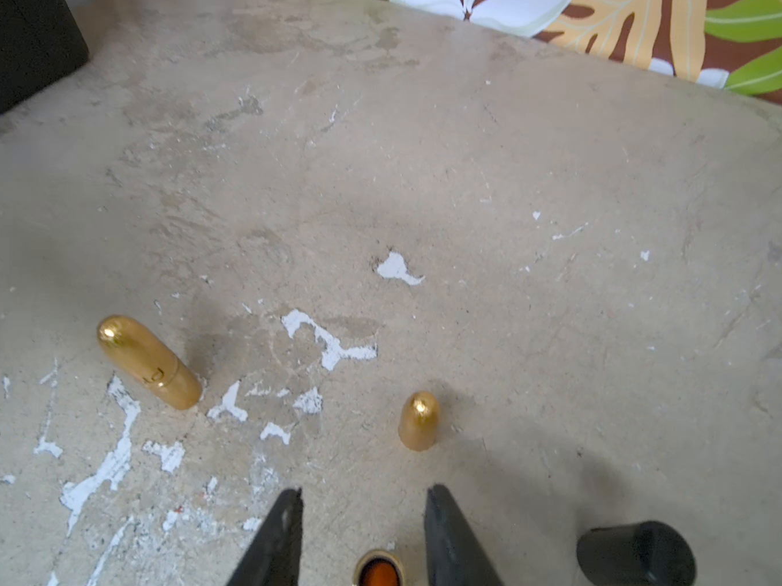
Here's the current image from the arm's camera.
<question>Does the longer gold capsule @ [134, 349] appear on the right-hand side relative to the gripper?
[1] Yes
[2] No</question>
<answer>[2] No</answer>
<question>camera to the longer gold capsule @ [134, 349] distance pls
[1] 28.1 cm
[2] 16.4 cm</question>
<answer>[2] 16.4 cm</answer>
